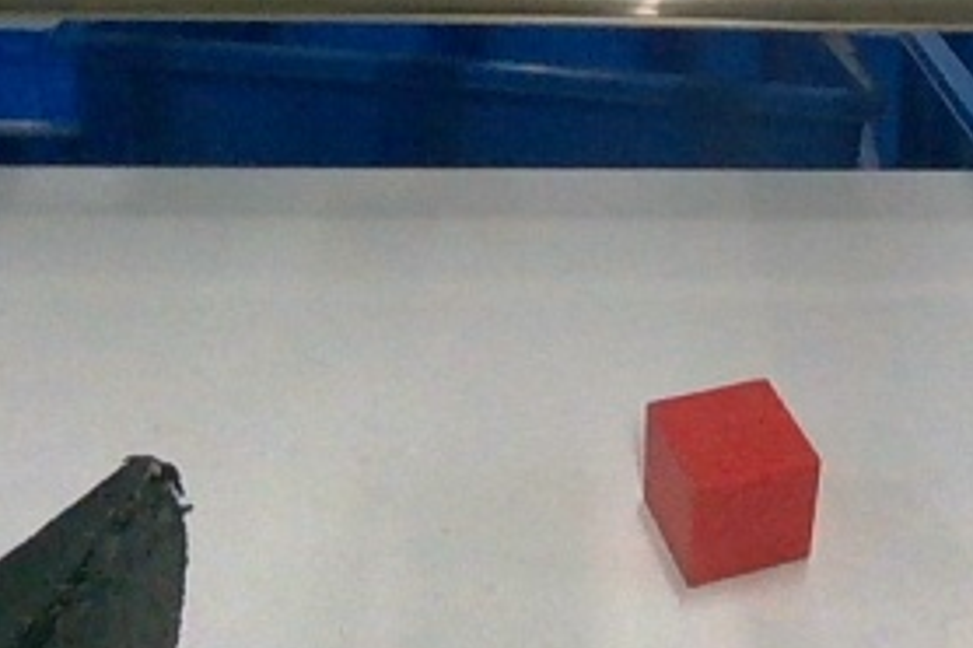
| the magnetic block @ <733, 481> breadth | 2.0 inches. |
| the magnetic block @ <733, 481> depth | 13.9 inches. |
